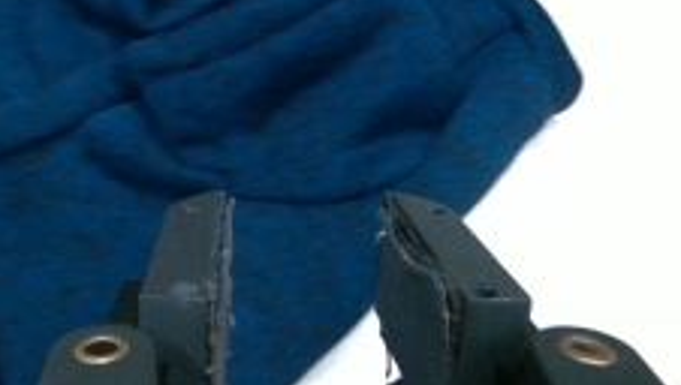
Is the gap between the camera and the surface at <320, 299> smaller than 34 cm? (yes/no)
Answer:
yes
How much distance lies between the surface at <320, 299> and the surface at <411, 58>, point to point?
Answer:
Best guess: 0.085 m.
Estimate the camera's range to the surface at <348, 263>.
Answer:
I'd say 0.190 m.
